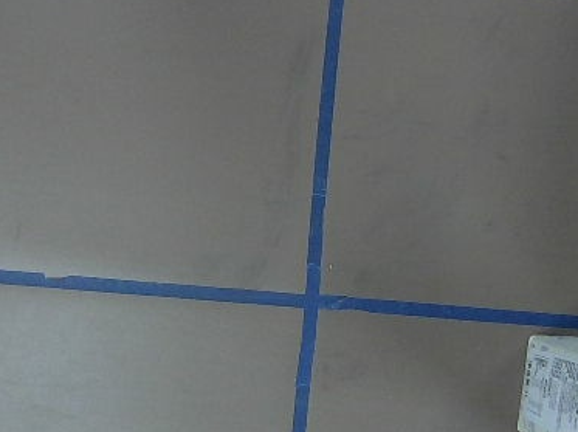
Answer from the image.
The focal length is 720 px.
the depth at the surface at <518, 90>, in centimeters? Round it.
Close to 52 cm.
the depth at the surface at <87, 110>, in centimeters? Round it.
Close to 51 cm.
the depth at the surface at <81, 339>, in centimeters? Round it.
Close to 51 cm.
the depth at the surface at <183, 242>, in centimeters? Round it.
Close to 51 cm.
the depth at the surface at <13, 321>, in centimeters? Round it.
Close to 51 cm.
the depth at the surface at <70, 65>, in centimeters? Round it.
Close to 51 cm.
